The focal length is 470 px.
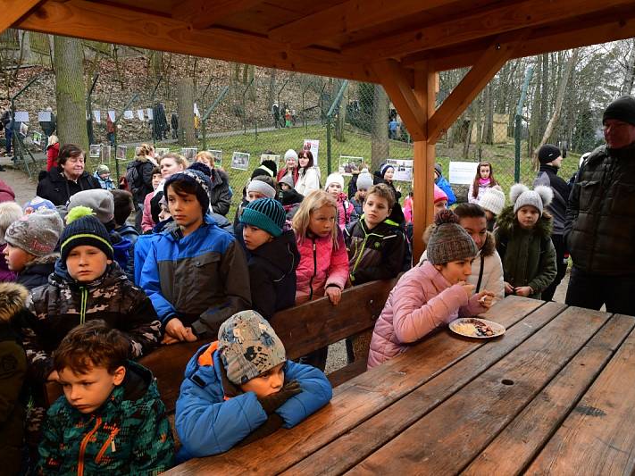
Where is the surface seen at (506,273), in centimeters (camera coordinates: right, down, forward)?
(171, 32, 419)

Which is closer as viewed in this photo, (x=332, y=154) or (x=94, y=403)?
(x=94, y=403)

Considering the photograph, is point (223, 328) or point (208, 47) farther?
point (208, 47)

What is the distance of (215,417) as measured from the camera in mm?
1609

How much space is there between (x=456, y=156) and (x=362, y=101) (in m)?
4.08

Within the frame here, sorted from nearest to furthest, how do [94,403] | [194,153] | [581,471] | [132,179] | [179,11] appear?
[581,471]
[94,403]
[179,11]
[132,179]
[194,153]

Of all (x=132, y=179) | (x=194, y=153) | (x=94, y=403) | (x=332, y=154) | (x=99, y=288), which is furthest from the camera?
(x=332, y=154)

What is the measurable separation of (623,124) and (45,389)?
151 inches

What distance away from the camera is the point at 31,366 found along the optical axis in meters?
2.02

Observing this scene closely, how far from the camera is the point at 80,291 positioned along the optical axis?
2.21 m

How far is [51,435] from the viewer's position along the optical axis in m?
1.82

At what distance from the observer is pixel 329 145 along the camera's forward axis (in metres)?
10.0

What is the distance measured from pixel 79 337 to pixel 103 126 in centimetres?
2067

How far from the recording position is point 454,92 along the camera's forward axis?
4.23 metres

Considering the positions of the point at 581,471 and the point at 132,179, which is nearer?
the point at 581,471

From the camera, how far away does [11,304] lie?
191 centimetres

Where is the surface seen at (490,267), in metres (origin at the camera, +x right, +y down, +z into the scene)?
(1.24, 0.21, 3.32)

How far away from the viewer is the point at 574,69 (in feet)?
42.0

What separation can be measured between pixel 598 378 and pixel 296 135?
57.2 feet

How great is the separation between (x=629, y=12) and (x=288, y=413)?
147 inches

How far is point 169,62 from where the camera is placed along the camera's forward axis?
24190mm

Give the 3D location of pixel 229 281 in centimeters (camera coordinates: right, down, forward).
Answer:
(-49, 25, 264)

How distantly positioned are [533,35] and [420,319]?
9.87 feet
